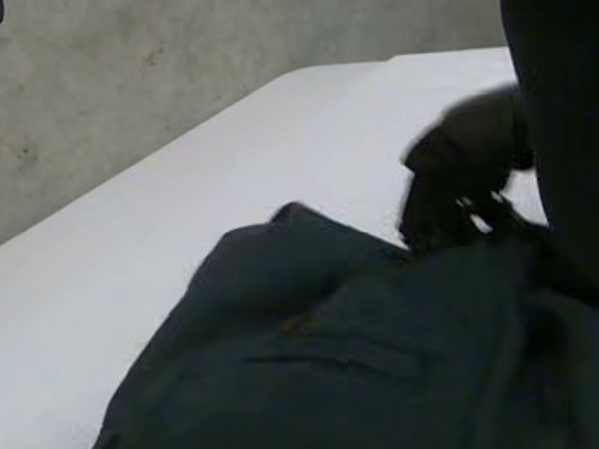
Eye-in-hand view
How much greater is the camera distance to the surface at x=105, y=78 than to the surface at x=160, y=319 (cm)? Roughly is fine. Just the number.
31

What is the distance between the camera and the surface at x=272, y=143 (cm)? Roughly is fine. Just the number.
73

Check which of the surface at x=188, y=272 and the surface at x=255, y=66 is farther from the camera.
surface at x=255, y=66

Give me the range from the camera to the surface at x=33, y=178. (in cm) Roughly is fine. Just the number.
72

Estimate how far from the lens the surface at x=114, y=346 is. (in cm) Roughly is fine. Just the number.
45

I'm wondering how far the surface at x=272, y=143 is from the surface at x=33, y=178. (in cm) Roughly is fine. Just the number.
27

